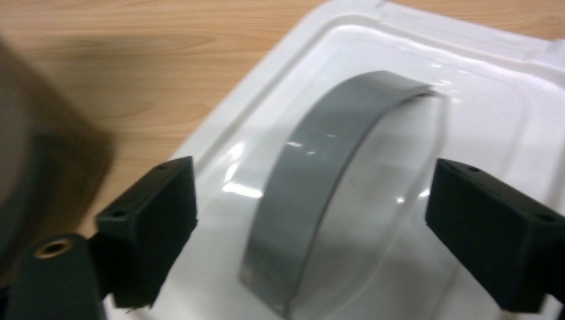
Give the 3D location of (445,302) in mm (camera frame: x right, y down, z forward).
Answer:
(63, 55, 110)

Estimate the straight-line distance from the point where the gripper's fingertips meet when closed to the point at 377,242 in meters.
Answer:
0.045

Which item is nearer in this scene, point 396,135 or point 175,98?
point 396,135

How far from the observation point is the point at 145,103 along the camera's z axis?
191 millimetres

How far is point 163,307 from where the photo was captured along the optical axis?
0.128m

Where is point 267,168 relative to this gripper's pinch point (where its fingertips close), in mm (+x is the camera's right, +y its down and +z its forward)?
(-17, -2, 40)

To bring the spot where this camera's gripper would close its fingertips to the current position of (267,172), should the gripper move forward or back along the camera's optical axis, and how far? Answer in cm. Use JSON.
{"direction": "forward", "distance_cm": 3.8}

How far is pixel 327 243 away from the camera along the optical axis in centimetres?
12.8

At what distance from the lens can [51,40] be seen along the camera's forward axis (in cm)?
25.0

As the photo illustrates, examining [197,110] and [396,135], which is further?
[197,110]

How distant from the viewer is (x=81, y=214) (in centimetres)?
15.9

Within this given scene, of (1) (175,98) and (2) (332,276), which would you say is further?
(1) (175,98)

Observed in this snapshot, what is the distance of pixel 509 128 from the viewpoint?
0.138m

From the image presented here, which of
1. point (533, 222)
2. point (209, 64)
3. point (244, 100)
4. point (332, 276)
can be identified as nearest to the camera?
point (533, 222)

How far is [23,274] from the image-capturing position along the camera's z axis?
0.053 m

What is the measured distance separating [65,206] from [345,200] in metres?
0.155

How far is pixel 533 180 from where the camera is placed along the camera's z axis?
0.125 meters

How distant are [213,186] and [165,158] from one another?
0.122ft

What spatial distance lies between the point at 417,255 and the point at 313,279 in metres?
0.044

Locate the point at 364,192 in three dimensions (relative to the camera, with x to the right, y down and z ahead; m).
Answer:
(0.039, 0.016, 0.136)

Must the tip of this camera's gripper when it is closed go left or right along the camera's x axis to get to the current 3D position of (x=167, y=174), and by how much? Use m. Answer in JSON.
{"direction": "left", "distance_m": 0.042}

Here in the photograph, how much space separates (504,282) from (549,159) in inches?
3.76

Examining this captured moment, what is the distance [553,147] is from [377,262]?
9.7cm

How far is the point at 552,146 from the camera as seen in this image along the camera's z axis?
13.1cm

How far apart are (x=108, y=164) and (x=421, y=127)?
178 millimetres

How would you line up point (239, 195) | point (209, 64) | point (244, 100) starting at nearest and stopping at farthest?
point (239, 195)
point (244, 100)
point (209, 64)

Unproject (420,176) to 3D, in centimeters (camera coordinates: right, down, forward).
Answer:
(6.5, 0.8, 13.5)
